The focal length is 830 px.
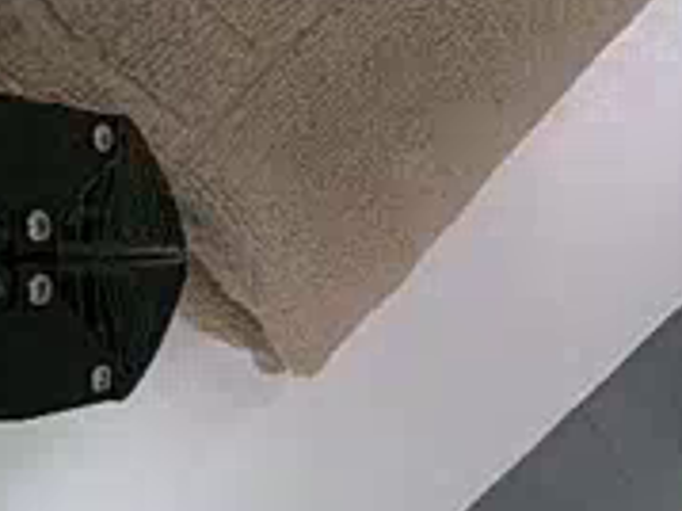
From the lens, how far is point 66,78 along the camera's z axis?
0.208 metres

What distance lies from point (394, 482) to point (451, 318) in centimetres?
7.5

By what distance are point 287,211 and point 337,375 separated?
0.309 ft

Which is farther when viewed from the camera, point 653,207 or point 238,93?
point 653,207

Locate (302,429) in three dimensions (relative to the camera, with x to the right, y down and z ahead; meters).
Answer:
(-0.013, 0.065, 0.318)

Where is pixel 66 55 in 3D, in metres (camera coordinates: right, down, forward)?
(-0.063, -0.047, 0.205)

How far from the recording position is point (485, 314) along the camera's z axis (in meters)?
0.334

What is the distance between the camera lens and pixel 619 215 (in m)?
0.342

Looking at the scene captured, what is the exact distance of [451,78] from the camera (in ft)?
0.788

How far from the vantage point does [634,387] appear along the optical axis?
1.683 m

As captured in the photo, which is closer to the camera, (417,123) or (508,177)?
(417,123)

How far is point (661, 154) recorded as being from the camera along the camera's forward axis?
339 millimetres

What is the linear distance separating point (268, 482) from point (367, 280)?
0.104 meters

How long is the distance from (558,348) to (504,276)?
5.0 centimetres

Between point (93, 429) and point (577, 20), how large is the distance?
203 mm

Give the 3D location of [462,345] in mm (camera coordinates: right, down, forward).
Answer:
(51, 36, 334)

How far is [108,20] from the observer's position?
0.668 ft

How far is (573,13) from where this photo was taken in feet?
0.807

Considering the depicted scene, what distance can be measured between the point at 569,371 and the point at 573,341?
0.60 inches

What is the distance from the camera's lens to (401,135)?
24.3 centimetres

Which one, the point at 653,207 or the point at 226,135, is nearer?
the point at 226,135
